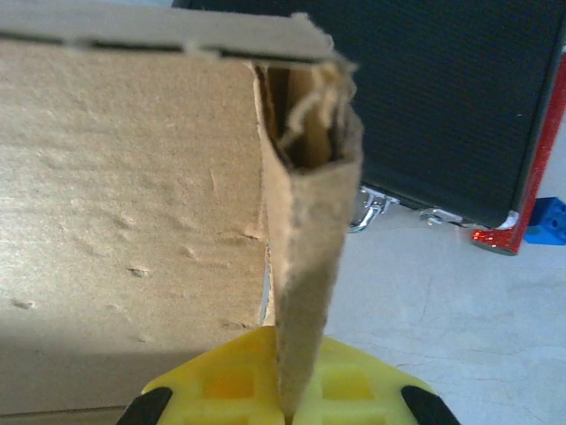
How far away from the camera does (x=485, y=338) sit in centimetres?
34.1

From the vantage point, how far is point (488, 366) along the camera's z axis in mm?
340

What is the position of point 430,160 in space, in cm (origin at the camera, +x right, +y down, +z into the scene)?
(11.0, -3.9, 26.6)

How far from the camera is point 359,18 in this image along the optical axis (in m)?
0.26

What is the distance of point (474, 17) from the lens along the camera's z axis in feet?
0.90

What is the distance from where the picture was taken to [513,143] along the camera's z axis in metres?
0.28

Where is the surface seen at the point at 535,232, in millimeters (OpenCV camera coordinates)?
(227, 18, 321)

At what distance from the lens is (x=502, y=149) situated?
27.6 cm

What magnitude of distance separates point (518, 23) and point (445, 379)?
31.1cm

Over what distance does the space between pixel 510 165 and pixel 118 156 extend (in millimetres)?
295

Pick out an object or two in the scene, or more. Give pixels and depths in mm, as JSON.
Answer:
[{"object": "blue block", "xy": [550, 222], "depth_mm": 307}, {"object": "paper box", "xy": [130, 222], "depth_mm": 80}]

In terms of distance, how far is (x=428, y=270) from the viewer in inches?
13.12

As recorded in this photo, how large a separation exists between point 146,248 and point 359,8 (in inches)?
9.85

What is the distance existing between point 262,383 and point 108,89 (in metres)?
0.06

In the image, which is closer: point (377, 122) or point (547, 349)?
point (377, 122)

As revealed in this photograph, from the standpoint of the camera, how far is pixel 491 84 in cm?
27.6

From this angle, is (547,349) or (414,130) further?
(547,349)
